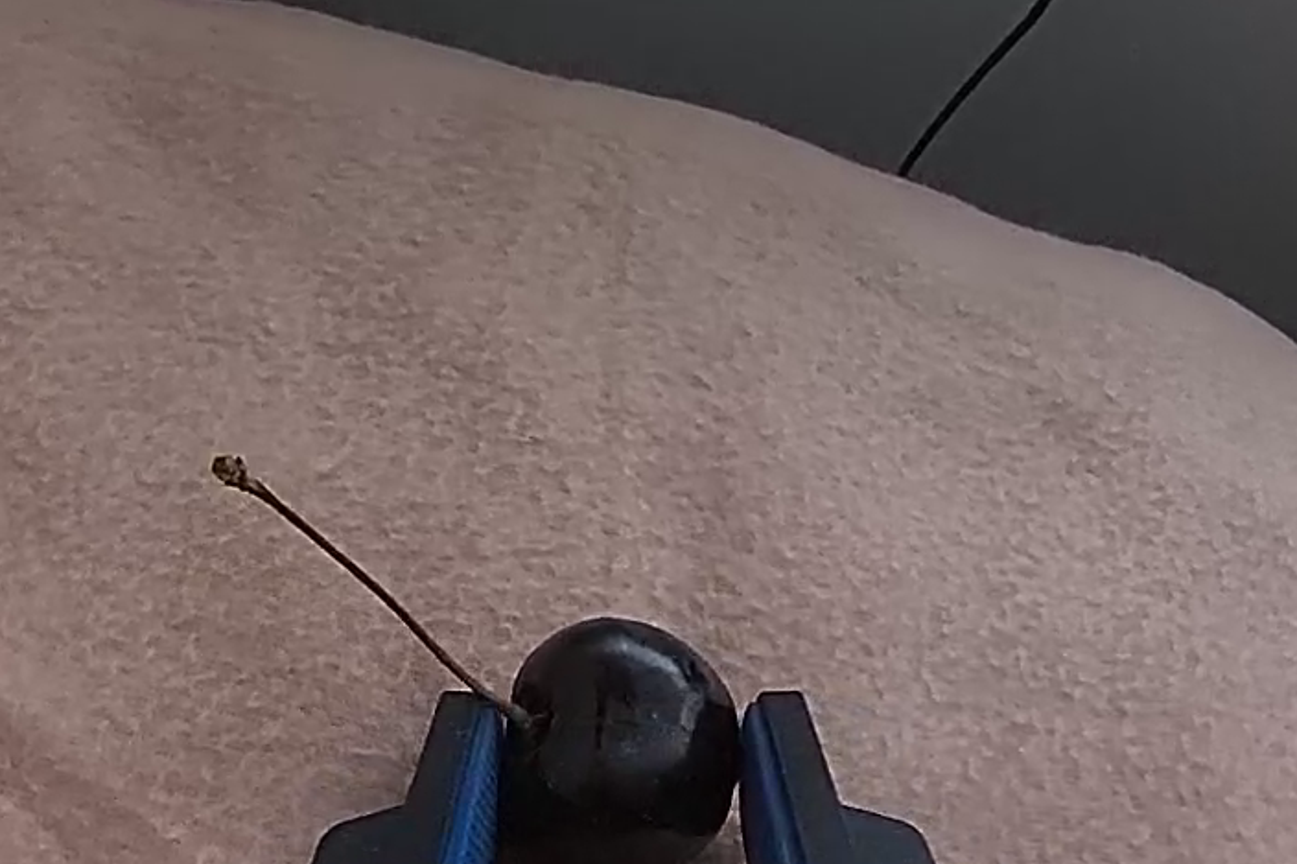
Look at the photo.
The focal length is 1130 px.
Which is nearer in depth, the dark cherry or the peach cloth?
[1] the dark cherry [2] the peach cloth
-> [1]
For my lab report, what is the width of the dark cherry?
[1] 1.2 centimetres [2] 2.4 centimetres
-> [2]
how far is it the peach cloth at (94,317) to the dark cherry at (619,752)
[1] 1.2 centimetres [2] 2.4 centimetres [3] 9.3 centimetres [4] 4.7 centimetres
-> [3]
